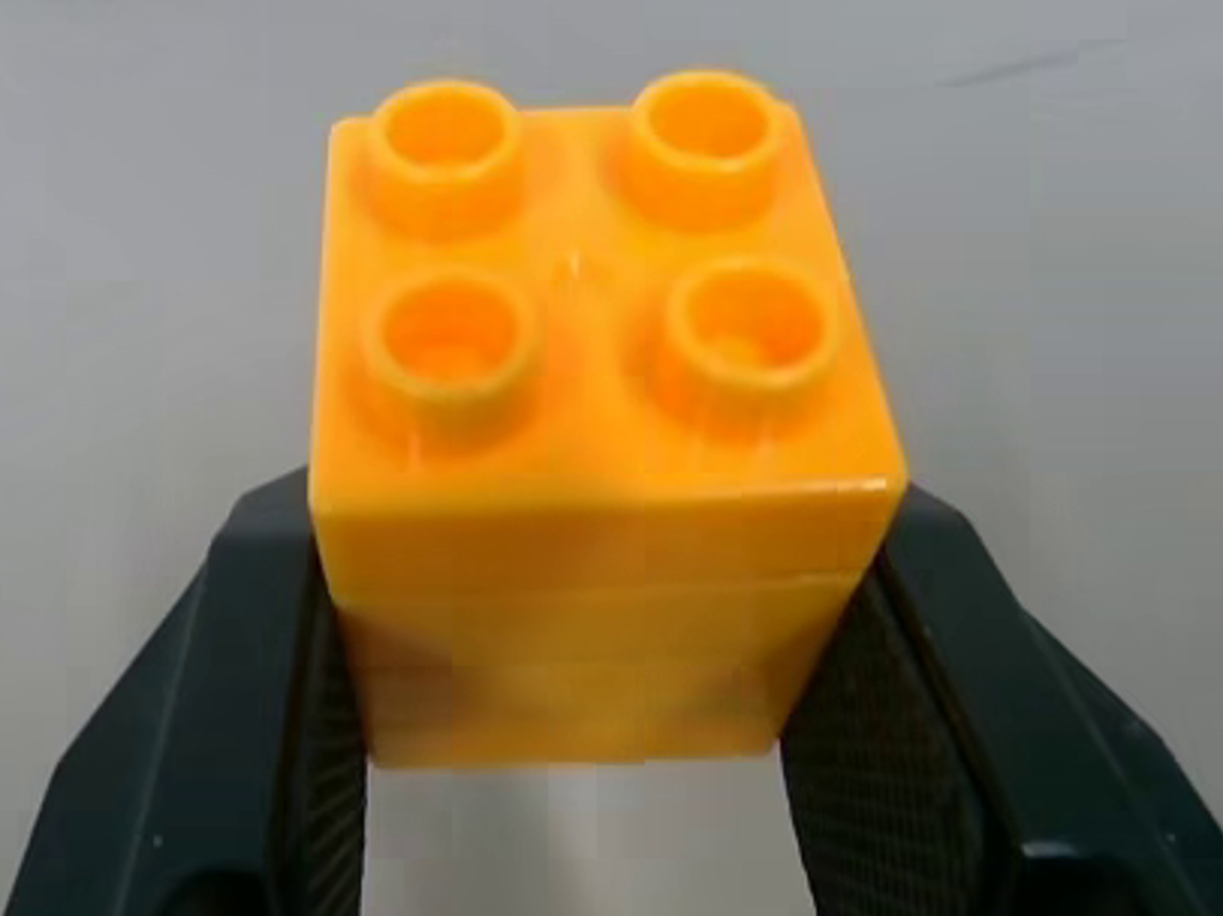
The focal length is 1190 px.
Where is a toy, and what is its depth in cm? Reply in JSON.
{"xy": [609, 471], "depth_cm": 6.6}
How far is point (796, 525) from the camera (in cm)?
6.7
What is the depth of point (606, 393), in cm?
6.8
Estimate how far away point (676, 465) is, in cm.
6.6
